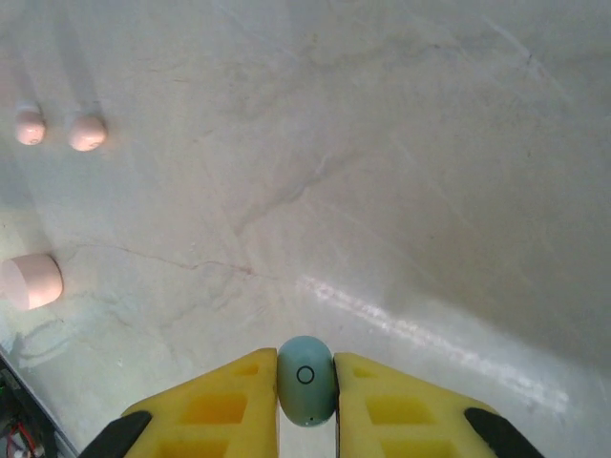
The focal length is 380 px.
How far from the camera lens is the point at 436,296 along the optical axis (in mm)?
108

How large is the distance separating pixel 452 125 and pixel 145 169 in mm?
143

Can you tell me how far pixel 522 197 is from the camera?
8.9 centimetres

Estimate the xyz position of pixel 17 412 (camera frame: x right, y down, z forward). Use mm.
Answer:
(-330, 212, 433)

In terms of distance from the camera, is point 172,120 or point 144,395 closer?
point 172,120

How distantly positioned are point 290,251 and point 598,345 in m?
0.091

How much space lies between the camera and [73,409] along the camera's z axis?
13.55 inches

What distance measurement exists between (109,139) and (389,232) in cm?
15.9

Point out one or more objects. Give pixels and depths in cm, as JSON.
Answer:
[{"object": "light blue loose earbud", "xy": [305, 377], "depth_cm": 8.2}]

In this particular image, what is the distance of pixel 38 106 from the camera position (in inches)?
9.35

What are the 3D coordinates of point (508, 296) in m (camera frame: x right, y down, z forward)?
(0.053, 0.017, 0.096)

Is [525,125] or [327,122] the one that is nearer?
[525,125]

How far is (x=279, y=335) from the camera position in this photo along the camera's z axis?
15.2 centimetres

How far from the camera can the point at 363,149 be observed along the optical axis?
11.1 cm

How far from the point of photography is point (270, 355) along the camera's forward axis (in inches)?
3.38

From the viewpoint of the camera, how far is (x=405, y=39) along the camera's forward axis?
0.097m

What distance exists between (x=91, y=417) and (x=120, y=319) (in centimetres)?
14.5

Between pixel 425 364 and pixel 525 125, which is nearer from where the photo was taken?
pixel 525 125
